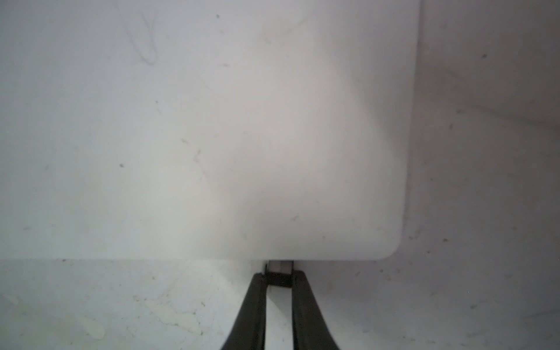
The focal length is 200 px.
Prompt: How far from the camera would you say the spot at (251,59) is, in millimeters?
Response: About 75 millimeters.

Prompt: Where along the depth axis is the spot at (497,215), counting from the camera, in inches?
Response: About 3.5 inches.

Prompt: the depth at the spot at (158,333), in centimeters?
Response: About 10.6 centimeters.

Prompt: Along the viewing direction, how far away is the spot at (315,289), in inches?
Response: About 3.9 inches.

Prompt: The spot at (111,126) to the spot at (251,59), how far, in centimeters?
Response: About 6.4 centimeters.

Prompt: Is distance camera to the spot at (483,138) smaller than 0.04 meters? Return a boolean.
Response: False

